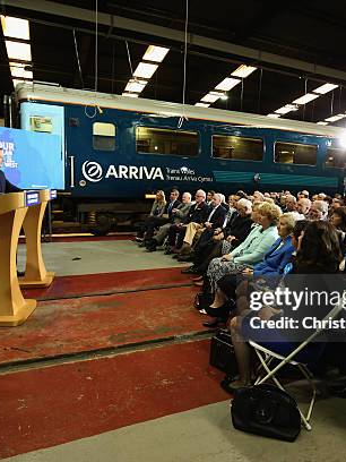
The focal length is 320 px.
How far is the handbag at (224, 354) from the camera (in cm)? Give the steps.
Endpoints: (226, 328), (226, 375)
Actual size ≈ 34.8 cm
Size in the image = 375 - 328 = 47 px
Distance = focal length · actual size / size in the image = 320 · 34.8 / 47 = 236.9 cm
